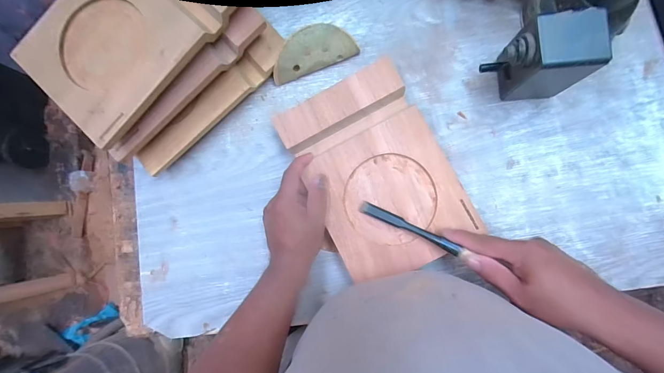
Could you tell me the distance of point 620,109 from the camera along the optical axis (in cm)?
41.5

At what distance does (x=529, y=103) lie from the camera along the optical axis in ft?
1.40

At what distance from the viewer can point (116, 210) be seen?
481 mm

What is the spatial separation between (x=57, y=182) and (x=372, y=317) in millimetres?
1757

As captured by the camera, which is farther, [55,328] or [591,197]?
[55,328]

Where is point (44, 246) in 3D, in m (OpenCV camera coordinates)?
(-1.284, 0.268, 1.453)

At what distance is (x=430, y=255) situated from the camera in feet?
1.29

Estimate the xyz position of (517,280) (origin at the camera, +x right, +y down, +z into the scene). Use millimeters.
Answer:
(179, 91, 315)

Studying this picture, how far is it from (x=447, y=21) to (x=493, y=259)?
1.053ft

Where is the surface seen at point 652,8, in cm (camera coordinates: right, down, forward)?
(40.9, -22.7, 41.5)

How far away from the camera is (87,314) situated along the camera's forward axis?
1495mm

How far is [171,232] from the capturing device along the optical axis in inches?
18.31

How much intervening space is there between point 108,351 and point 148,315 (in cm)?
89.3

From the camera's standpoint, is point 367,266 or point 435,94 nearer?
point 367,266

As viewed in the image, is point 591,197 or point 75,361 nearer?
point 591,197

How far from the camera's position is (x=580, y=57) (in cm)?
32.0

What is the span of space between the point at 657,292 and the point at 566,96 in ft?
4.14

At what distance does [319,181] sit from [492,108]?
0.818ft

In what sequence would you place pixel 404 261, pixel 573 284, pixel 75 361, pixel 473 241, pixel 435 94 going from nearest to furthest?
pixel 573 284
pixel 473 241
pixel 404 261
pixel 435 94
pixel 75 361

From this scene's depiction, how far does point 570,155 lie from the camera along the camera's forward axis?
1.371 ft

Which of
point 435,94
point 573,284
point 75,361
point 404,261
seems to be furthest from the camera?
point 75,361

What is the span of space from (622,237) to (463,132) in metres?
0.23

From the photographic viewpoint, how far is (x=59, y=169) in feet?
4.83
